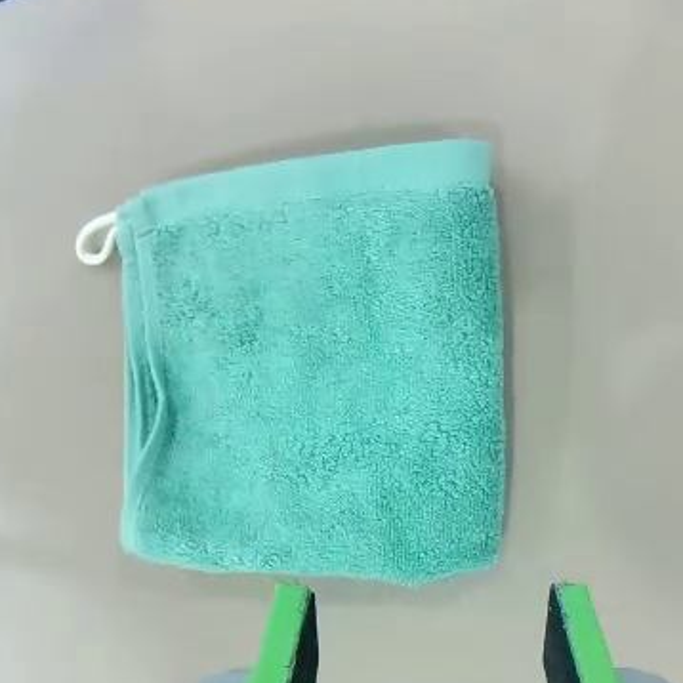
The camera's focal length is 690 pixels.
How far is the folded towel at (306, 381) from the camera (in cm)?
30.4
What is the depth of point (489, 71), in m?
0.26
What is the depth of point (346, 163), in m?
0.27
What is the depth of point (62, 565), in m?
0.36
